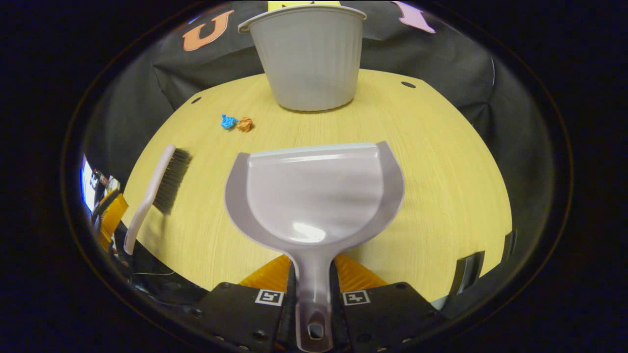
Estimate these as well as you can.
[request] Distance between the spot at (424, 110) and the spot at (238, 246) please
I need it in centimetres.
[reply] 39.8 centimetres
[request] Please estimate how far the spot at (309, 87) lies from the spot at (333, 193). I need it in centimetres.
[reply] 16.7 centimetres
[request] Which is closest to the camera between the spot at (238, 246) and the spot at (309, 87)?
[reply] the spot at (238, 246)
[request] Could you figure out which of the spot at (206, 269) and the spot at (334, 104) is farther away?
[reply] the spot at (334, 104)
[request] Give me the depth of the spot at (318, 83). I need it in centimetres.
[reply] 17.1 centimetres
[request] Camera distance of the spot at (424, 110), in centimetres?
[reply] 22.2 centimetres
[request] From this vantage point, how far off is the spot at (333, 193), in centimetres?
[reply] 15.7 centimetres
